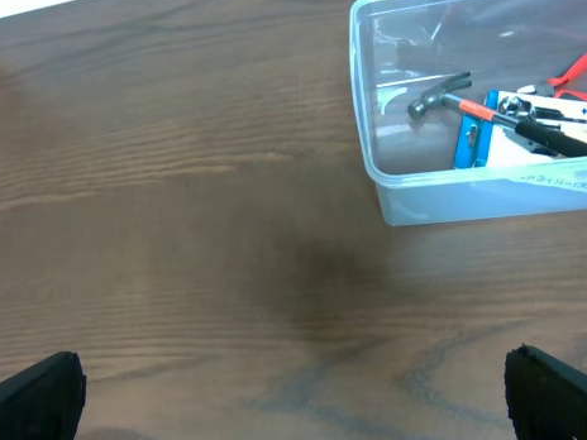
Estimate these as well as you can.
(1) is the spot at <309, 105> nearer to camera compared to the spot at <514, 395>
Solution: Nope.
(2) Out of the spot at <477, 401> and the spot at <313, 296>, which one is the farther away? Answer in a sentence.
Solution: The farther one is the spot at <313, 296>.
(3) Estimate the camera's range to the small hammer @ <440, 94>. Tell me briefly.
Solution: Roughly 39.2 cm.
